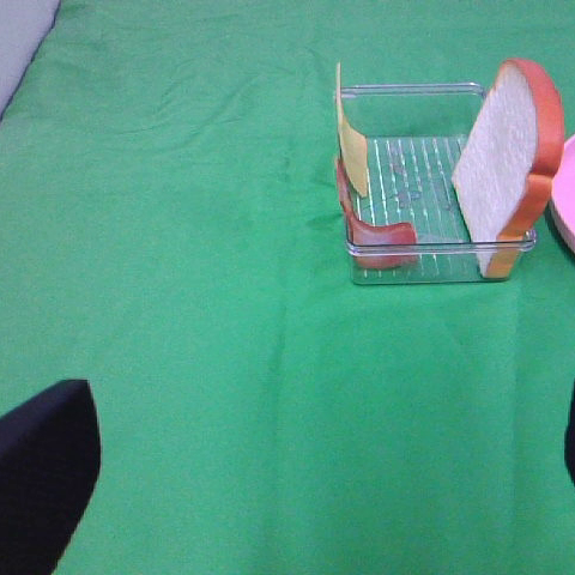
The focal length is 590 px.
Suppose the bread slice at (508, 162) leans over sideways onto the yellow cheese slice at (352, 144). Which side of the bread slice at (508, 162) should be propped, left or right, camera's view? Left.
Bucketing x into two bins where bin 0 is the right half, which does the bread slice at (508, 162) fall in, column 0 or column 1? Column 0.
